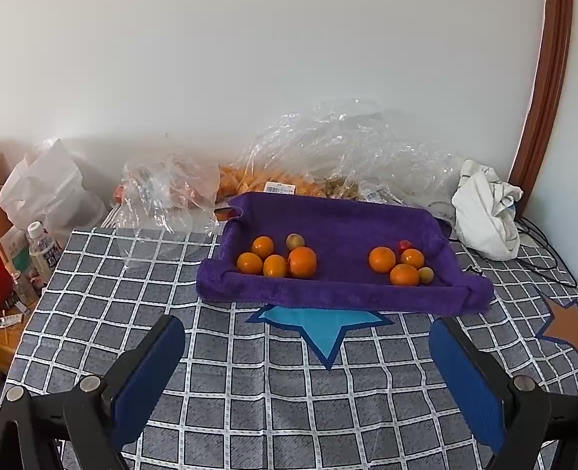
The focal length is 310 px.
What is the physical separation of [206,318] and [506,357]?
1.261 ft

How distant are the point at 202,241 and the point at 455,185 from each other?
540mm

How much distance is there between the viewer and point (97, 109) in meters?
0.54

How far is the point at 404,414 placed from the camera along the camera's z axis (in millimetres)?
257

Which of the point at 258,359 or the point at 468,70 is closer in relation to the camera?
the point at 258,359

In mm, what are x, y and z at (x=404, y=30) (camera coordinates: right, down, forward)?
(224, -408, 483)

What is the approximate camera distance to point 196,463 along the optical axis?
0.21 m

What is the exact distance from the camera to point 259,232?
0.48 metres

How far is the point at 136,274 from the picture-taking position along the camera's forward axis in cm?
39.3

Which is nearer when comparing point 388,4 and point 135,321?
point 135,321

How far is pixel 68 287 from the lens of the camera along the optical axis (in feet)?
1.16

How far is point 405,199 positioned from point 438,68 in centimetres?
30.2

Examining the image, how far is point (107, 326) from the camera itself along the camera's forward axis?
0.32 m

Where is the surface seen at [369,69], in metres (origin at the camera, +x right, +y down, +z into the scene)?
(0.156, -0.329, 0.534)

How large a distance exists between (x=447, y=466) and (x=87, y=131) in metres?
0.84

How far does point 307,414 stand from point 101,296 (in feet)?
0.98

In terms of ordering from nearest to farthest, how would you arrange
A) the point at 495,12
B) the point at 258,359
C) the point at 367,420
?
the point at 367,420, the point at 258,359, the point at 495,12

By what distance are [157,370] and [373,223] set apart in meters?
0.48

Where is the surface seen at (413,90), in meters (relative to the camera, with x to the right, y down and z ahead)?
(0.259, -0.303, 0.557)

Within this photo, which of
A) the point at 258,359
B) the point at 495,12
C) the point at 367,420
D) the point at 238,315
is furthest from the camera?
the point at 495,12

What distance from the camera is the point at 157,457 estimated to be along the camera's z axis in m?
0.21

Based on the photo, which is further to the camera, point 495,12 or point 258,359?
point 495,12

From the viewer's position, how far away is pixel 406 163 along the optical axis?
574 millimetres
